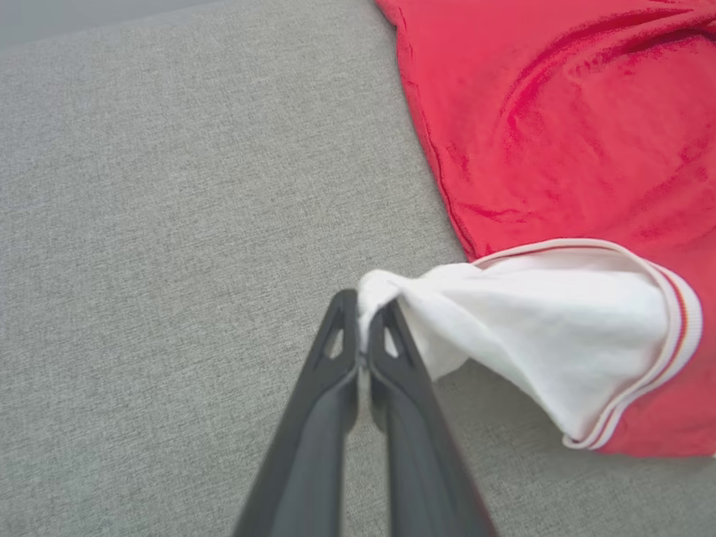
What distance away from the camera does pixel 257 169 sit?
249 millimetres

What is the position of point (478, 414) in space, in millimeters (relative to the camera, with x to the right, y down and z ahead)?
(56, 67, 198)

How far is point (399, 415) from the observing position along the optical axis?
2.87 inches

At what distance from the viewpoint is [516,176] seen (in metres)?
0.249

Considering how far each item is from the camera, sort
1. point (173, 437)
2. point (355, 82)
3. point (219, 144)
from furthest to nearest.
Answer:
point (355, 82) > point (219, 144) > point (173, 437)

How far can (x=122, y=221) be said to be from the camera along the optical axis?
23.1 centimetres

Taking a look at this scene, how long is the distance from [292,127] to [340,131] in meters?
0.030

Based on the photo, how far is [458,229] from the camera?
0.229m

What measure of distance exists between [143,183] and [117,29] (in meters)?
0.174

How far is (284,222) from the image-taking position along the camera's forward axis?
0.233 meters

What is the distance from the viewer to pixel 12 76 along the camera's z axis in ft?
0.966

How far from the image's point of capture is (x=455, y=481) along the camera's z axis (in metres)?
0.062

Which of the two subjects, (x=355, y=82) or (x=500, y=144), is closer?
(x=500, y=144)

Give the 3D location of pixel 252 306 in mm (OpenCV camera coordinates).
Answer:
(-52, 19, 212)

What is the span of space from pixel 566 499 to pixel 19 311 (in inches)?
10.75

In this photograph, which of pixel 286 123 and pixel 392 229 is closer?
pixel 392 229

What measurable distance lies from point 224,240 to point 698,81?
13.15 inches

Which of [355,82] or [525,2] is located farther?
[525,2]

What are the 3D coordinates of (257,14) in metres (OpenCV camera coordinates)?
(-0.078, -0.198, 0.332)

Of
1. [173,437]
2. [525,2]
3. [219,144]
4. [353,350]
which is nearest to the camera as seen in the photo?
[353,350]

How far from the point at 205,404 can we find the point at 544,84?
0.280 meters

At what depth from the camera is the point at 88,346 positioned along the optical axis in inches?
7.83

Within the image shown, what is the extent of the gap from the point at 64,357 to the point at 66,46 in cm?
25.5
